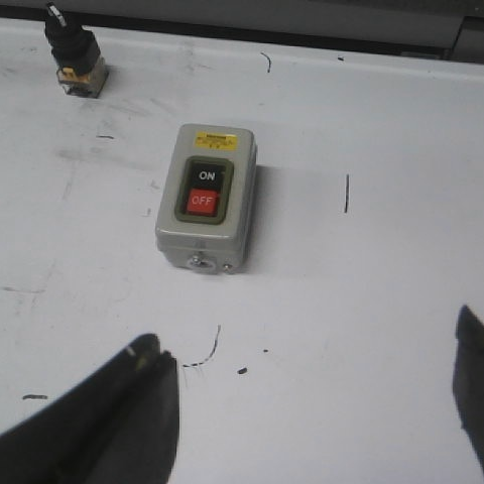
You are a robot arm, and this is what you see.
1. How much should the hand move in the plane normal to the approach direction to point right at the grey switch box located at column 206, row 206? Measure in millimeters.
left by 68, down by 29
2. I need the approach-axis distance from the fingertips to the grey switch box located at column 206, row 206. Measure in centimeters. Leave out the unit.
21.4
